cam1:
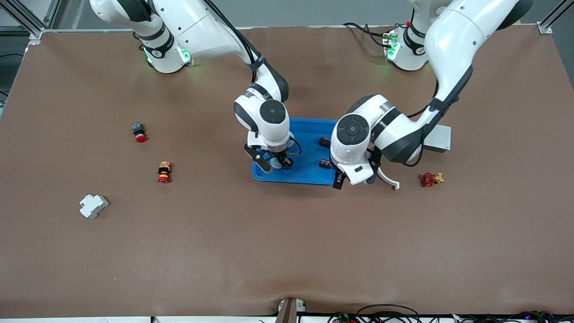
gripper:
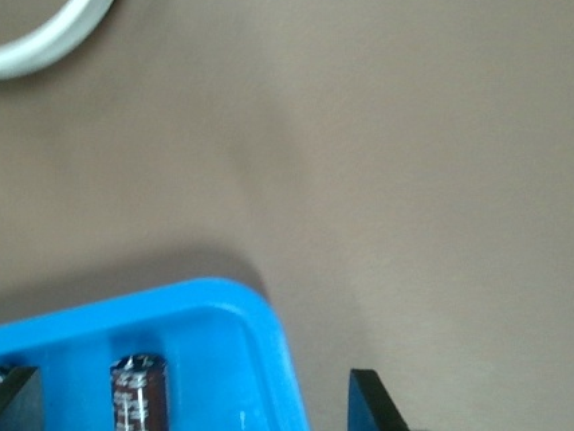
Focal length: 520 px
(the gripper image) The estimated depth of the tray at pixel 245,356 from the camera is 28 centimetres.
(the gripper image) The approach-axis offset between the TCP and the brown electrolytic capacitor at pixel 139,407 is 7 centimetres.
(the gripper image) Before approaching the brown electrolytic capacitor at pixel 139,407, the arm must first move 3 centimetres to the left and 4 centimetres down.
